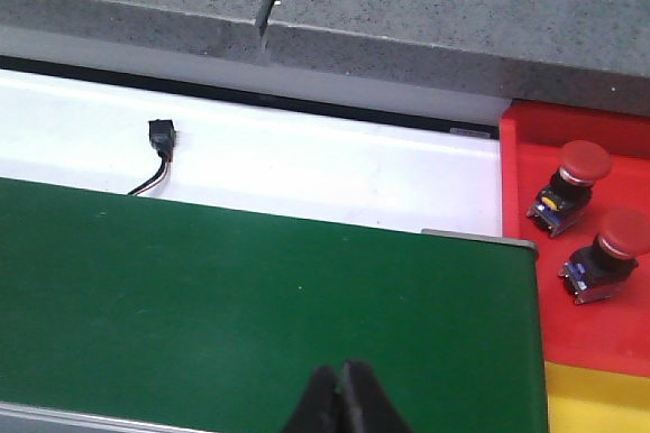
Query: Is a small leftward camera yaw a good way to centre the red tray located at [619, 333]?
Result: no
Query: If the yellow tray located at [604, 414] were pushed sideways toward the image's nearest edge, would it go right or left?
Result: right
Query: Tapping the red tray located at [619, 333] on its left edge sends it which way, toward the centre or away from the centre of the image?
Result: away from the centre
